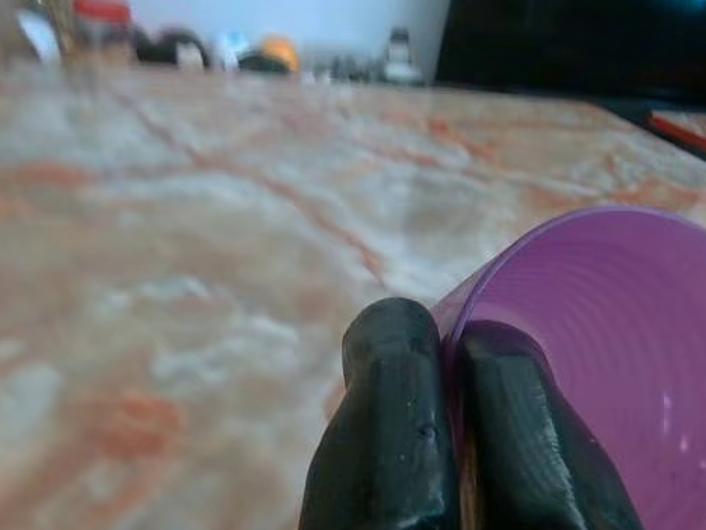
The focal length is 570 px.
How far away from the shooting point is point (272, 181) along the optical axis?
0.49 meters

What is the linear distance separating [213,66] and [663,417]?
122.8 centimetres

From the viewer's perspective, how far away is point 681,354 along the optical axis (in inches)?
4.98

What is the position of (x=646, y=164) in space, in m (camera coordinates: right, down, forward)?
(0.372, -0.127, 0.693)

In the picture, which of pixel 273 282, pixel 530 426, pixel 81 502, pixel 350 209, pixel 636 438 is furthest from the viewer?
pixel 350 209

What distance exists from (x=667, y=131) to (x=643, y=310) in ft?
3.08

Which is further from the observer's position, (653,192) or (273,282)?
(653,192)

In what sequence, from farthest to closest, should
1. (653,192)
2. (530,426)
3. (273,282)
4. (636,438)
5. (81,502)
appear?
(653,192)
(273,282)
(81,502)
(636,438)
(530,426)

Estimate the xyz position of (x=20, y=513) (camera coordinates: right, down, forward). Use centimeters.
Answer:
(-12.2, 9.2, 21.3)

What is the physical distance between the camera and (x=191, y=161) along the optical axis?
0.51 metres

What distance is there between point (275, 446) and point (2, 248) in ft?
0.75

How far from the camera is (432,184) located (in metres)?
0.53

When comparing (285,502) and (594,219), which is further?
(285,502)

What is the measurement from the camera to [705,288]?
0.12 m

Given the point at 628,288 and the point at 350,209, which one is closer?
the point at 628,288

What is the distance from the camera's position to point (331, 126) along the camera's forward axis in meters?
0.64

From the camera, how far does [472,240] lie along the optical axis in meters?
0.45

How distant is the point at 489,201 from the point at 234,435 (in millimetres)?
348

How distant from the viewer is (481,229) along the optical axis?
466mm

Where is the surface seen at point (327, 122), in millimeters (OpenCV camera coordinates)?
(-30, -165, 657)

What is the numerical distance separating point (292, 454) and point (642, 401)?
0.518 ft

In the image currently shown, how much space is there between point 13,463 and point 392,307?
0.21m

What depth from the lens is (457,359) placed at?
83mm
